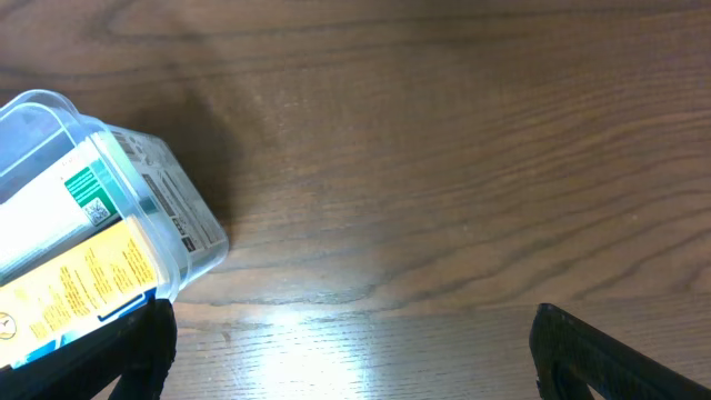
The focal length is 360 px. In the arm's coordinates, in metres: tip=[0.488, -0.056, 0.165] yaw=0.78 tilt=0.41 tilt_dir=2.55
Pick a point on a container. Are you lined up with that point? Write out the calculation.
Container: at (92, 172)
Spot straight below the gripper: (372, 240)
Gap right in the picture ≈ -0.149 m
Gap up in the picture ≈ 0.046 m
Picture right, in the arm's axes = (cos(yaw), sin(yaw)) = (cos(0.78), sin(0.78)) = (0.711, 0.703)
Picture up, in the arm's axes = (-sin(yaw), cos(yaw)) = (-0.703, 0.711)
Move = gap right × picture right + gap up × picture up = -0.149 × (0.711, 0.703) + 0.046 × (-0.703, 0.711) = (-0.138, -0.072) m
Goal = tip + move = (0.488, -0.056) + (-0.138, -0.072) = (0.350, -0.128) m
Distance to move = √((-0.138)² + (-0.072)²) = 0.156 m
Lined up (within 0.02 m)? 0.156 ≥ 0.02, so no
